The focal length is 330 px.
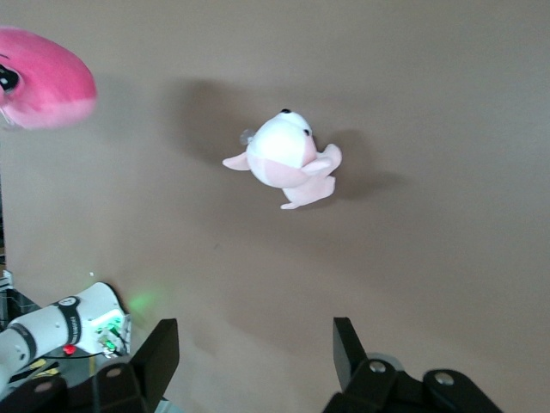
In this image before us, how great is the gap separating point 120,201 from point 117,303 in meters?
0.301

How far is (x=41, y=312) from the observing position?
0.840 metres

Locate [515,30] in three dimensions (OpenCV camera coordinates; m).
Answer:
(0.320, -0.238, 0.443)

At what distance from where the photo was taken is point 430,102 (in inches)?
19.89

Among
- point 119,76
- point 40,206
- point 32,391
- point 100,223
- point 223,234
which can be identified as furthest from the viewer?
point 40,206

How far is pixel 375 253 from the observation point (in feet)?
1.915

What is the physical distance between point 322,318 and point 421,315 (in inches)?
7.30

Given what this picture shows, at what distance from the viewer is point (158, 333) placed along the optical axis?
0.137 meters

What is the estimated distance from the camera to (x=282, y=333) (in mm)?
708

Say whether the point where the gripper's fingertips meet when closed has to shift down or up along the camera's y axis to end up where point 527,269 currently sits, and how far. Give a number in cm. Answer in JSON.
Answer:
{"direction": "down", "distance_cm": 3.0}

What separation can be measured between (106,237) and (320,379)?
2.319 ft

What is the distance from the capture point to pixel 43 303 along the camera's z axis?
1.234 meters

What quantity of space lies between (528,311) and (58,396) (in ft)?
1.933

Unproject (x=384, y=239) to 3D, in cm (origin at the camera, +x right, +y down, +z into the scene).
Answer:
(18.5, 5.5, 57.2)

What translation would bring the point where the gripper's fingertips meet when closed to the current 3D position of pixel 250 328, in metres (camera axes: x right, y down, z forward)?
(-0.049, 0.212, 0.586)

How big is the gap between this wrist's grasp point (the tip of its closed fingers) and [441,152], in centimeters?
45.7

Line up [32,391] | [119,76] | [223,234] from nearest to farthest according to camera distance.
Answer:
[32,391]
[223,234]
[119,76]

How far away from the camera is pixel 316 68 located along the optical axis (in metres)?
0.585

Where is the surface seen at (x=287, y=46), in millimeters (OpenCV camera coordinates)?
(19, -294, 605)

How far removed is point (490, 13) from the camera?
0.453m

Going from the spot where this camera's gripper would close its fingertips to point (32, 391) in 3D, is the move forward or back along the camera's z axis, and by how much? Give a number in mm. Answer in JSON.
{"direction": "back", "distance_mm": 66}

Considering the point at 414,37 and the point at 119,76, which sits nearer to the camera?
the point at 414,37

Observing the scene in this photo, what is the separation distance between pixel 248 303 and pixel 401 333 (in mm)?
325

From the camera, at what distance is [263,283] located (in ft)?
2.339

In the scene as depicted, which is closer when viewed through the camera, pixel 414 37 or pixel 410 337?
pixel 414 37

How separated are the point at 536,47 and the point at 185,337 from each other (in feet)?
2.982

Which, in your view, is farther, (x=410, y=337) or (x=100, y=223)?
(x=100, y=223)
